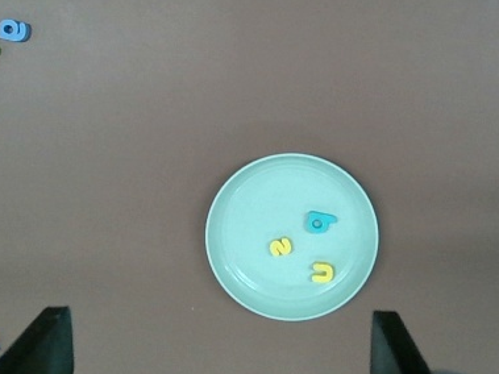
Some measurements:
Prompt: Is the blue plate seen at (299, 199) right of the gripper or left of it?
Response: Pretty sure it's right.

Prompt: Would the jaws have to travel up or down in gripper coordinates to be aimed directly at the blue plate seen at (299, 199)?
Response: Shift down.

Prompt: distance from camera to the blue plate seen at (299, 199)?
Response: Somewhere near 23.7 inches.

